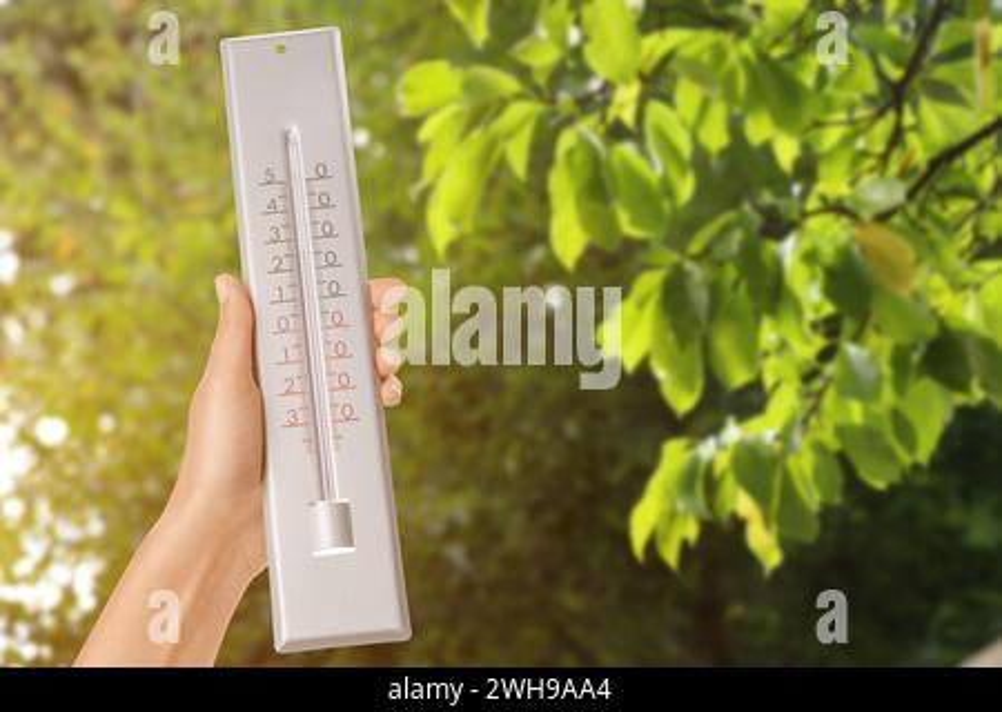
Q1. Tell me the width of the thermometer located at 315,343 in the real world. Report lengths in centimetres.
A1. About 6 centimetres

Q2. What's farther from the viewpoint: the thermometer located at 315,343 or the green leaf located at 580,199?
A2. The green leaf

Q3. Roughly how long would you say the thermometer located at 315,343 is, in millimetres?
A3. About 326 millimetres

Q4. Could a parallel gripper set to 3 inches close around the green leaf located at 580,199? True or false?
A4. True

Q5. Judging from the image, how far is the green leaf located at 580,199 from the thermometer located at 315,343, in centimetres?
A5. About 53 centimetres

